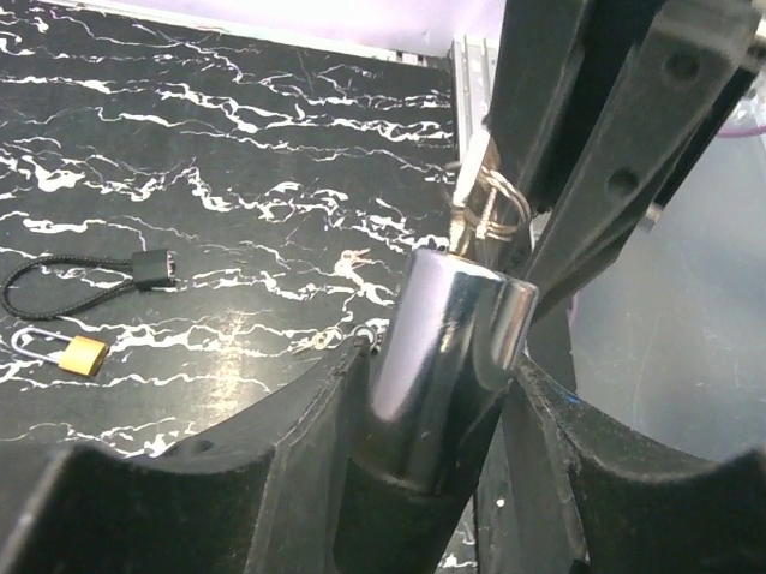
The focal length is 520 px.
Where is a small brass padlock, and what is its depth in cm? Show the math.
Pixel: (84, 353)
Endpoints: (11, 338), (102, 360)
Size in the image = sqrt((102 - 11)^2 + (360 - 338)^2) = 94 px
Actual size: about 8.2 cm
Distance from the camera = focal length * actual size / size in the image = 520 * 8.2 / 94 = 45.4 cm
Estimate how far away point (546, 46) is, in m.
0.137
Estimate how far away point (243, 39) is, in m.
0.637
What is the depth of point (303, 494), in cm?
8.6
